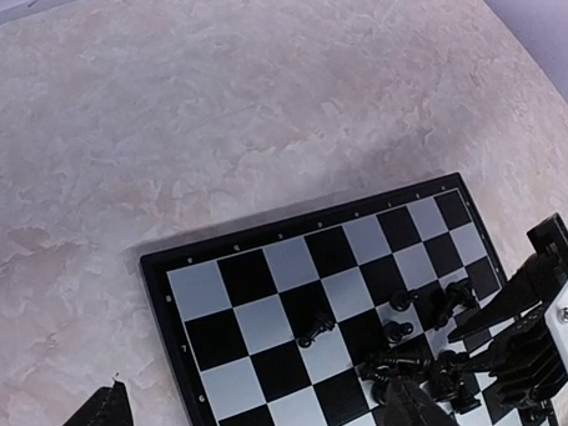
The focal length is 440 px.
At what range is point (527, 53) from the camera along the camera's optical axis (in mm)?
559

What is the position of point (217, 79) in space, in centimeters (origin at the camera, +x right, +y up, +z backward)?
(-5.4, 11.0, -35.1)

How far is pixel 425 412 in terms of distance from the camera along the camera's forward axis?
0.08 m

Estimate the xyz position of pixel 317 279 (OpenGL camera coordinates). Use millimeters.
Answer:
(23, -44, -294)

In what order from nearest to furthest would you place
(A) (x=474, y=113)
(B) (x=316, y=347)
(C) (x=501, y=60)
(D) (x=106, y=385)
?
(D) (x=106, y=385) → (B) (x=316, y=347) → (A) (x=474, y=113) → (C) (x=501, y=60)

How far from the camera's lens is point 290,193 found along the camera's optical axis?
332 millimetres

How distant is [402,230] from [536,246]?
0.11m

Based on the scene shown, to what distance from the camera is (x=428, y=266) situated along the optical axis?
0.33 metres

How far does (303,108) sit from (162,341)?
0.22m

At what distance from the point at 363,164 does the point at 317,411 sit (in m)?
0.20

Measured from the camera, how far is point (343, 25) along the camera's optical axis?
0.43 m

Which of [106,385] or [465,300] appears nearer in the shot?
[106,385]

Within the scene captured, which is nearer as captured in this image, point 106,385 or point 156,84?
point 106,385

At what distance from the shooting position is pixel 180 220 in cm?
29.6

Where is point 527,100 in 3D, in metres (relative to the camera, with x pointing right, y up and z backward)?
(0.318, 0.140, -0.502)

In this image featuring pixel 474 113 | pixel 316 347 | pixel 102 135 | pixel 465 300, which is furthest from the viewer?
pixel 474 113

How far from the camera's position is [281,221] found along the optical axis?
30.3 centimetres

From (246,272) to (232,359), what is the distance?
0.06 metres

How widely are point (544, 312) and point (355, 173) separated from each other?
0.21 meters

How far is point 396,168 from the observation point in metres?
0.38

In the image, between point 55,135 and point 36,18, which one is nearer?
point 55,135

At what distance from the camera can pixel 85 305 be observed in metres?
0.25
